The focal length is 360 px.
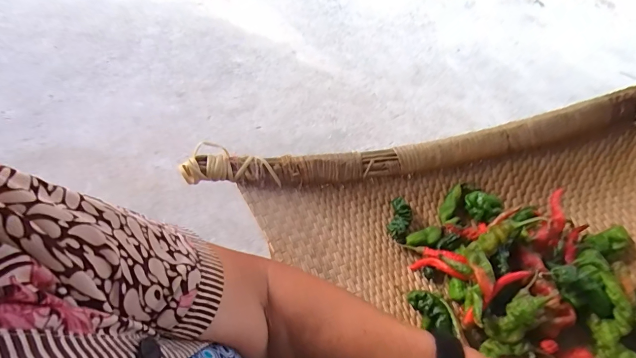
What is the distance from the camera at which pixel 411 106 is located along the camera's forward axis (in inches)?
59.11

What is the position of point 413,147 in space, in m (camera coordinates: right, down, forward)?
(0.134, -0.044, 0.504)

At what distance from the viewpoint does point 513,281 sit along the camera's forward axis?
408mm

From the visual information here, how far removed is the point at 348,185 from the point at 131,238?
32.8 cm

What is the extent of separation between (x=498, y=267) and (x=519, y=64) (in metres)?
1.75

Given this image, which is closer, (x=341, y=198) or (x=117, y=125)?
(x=341, y=198)

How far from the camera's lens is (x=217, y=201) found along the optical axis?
1082mm

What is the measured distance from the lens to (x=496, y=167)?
0.53 metres

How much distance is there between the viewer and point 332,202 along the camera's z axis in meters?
0.49

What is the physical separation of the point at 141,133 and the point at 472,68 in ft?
4.97

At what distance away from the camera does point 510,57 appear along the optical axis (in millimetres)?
1853

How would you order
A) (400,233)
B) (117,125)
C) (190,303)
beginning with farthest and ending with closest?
1. (117,125)
2. (400,233)
3. (190,303)

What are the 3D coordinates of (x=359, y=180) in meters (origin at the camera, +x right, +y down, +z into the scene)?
(0.057, 0.002, 0.497)

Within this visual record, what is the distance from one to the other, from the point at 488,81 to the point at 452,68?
182mm

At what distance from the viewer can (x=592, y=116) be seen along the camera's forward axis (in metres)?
0.51

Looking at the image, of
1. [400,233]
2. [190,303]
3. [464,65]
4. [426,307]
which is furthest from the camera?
[464,65]

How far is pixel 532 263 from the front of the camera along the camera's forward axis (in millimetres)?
425

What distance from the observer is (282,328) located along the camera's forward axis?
280 mm

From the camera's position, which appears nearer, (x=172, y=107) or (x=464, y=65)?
(x=172, y=107)

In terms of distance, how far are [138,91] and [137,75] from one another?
91 mm

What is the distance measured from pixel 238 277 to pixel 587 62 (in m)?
2.29

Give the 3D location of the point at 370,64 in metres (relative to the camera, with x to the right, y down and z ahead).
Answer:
(0.247, -0.533, 1.667)

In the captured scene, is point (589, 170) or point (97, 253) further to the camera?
point (589, 170)
